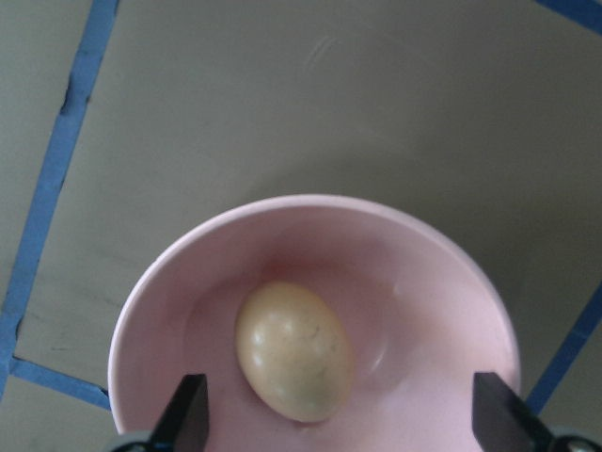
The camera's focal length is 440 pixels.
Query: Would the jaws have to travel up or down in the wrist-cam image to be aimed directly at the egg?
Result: up
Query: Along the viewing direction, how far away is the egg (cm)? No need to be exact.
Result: approx. 17 centimetres
